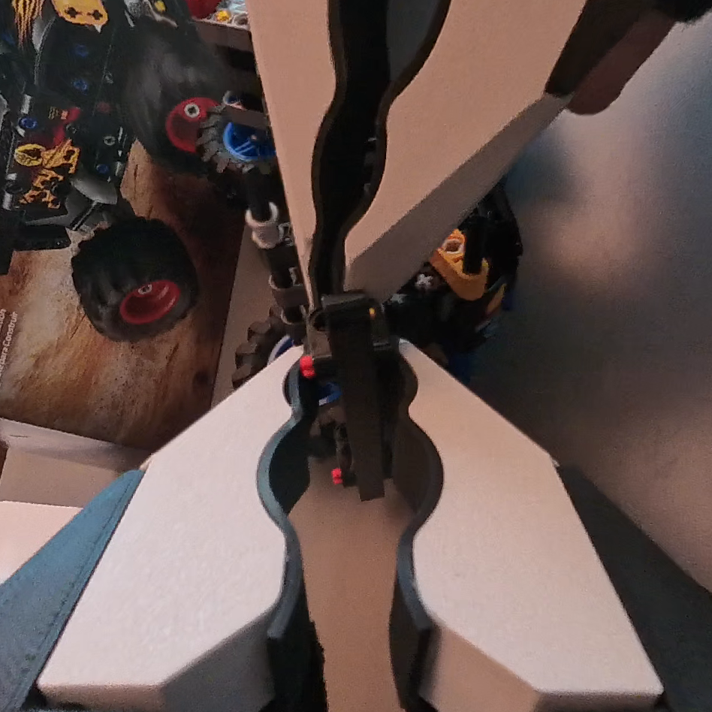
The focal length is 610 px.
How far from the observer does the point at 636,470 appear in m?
0.155

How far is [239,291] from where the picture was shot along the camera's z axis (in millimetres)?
285

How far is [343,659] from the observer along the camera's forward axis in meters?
0.188

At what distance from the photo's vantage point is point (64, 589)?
0.235 feet

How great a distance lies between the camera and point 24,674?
6.2cm

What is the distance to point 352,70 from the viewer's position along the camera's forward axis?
0.102 m

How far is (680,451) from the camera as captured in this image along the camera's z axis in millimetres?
150

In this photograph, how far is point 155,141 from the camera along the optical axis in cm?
26.3

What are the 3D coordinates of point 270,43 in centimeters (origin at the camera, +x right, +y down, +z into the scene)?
(-1.4, -5.1, 10.7)

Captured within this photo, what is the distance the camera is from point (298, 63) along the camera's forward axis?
10.5 cm
